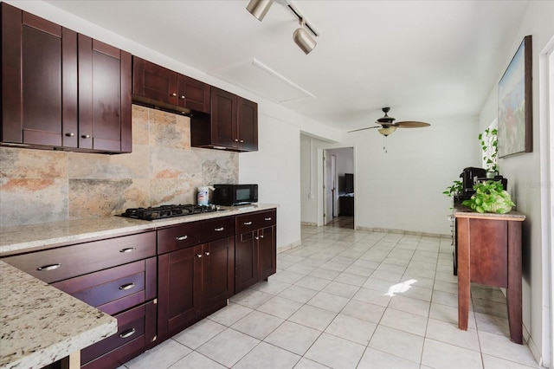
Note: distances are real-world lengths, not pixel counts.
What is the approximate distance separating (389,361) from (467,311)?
2.98 ft

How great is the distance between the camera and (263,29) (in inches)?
91.9

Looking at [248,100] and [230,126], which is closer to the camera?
[230,126]

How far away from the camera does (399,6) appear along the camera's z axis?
6.68ft

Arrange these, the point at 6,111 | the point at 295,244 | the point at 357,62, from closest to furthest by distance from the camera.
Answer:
the point at 6,111, the point at 357,62, the point at 295,244

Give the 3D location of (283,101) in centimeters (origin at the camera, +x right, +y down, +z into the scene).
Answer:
(11, -135, 439)

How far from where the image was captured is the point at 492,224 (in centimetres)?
218

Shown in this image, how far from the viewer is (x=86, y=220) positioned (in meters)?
2.13

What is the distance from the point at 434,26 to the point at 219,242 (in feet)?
8.87

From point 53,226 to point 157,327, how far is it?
1.03m

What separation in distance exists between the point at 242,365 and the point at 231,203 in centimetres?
166

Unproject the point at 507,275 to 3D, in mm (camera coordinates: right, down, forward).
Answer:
(1828, 717, 2129)

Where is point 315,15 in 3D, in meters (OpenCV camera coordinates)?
(0.31, -1.35, 2.15)

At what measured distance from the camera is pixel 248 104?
347 centimetres

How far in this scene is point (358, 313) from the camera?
2582 mm

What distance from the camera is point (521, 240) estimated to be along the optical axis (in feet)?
7.04

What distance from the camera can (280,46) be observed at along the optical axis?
2631 millimetres

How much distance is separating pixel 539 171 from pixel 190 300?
277cm

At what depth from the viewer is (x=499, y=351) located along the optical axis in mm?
2004

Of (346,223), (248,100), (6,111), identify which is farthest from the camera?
(346,223)

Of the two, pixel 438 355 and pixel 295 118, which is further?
pixel 295 118

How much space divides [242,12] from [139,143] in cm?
151

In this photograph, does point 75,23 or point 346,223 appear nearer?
point 75,23
